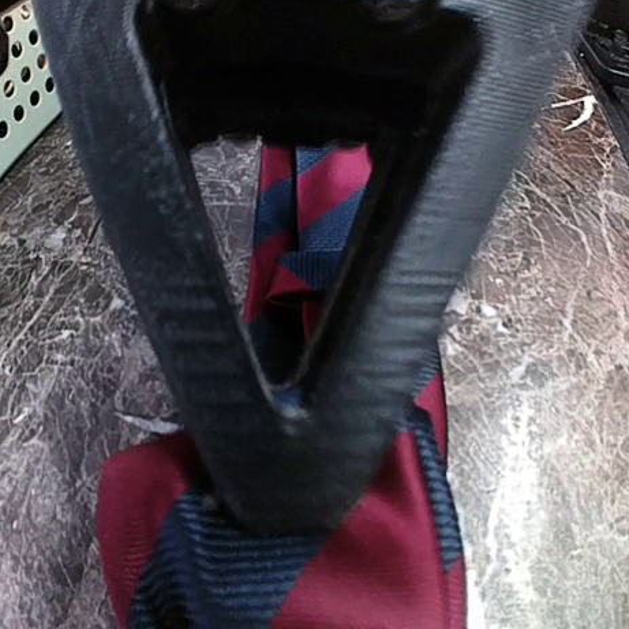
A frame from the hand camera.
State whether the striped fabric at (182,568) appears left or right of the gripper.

Left

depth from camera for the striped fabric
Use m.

0.048 m

